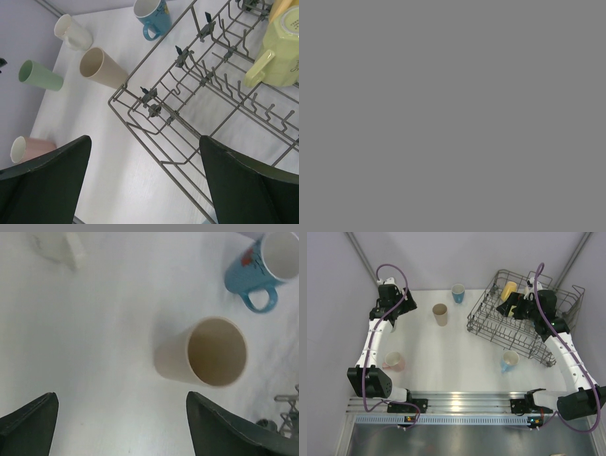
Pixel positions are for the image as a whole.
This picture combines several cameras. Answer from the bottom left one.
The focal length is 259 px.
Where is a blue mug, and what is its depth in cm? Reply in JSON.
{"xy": [272, 258], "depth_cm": 41.9}
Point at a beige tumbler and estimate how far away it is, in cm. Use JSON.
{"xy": [210, 352], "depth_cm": 37.6}
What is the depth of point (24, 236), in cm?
38.5
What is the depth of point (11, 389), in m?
0.366
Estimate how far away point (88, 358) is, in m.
0.396
